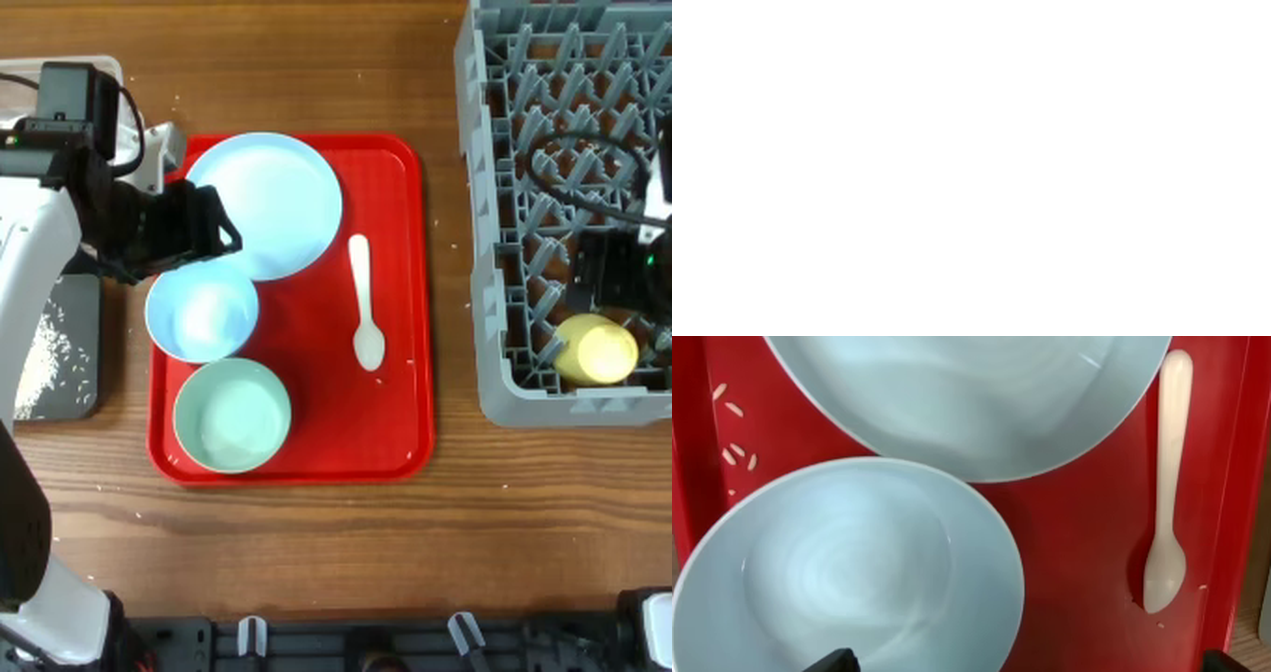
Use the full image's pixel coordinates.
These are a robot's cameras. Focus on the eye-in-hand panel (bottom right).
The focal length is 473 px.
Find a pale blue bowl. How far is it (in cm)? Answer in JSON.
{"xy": [845, 600], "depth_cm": 20.5}
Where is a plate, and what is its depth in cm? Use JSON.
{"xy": [961, 346], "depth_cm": 20.0}
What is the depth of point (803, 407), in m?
0.180
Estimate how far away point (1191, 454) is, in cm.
28.1
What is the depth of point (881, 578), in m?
0.209
